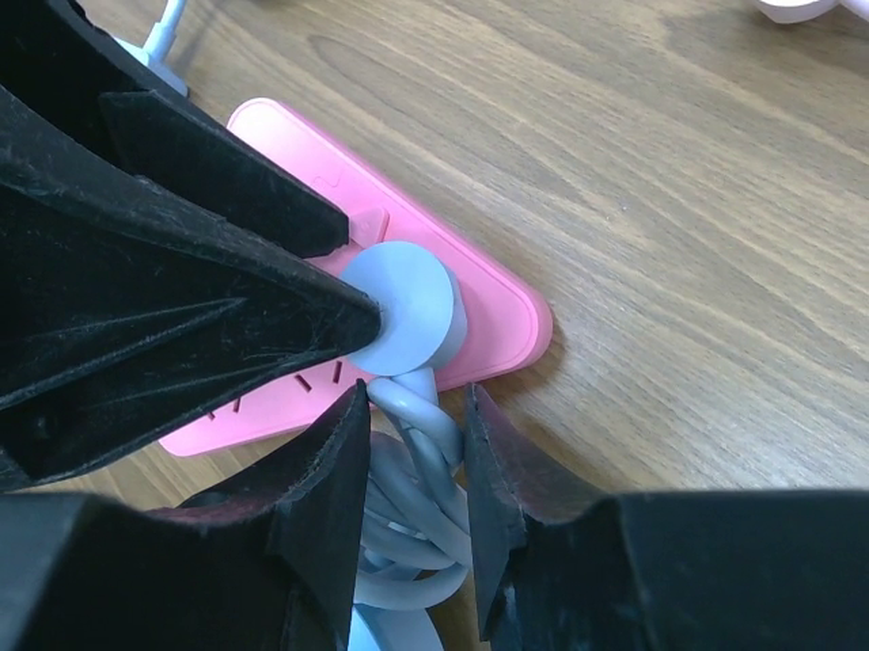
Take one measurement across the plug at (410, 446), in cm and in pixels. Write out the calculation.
Actual size ≈ 10.2 cm
Edges: (401, 241), (418, 612)
Size in pixels = √((418 - 401)² + (612 - 241)²) = 371 px
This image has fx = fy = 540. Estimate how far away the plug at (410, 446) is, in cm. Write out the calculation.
Distance = focal length × actual size / size in pixels = 540 × 10.2 / 371 = 14.8 cm
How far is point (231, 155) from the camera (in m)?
0.136
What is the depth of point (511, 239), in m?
0.199
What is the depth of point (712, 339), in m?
0.171
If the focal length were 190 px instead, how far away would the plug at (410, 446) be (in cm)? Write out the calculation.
Distance = focal length × actual size / size in pixels = 190 × 10.2 / 371 = 5.2 cm
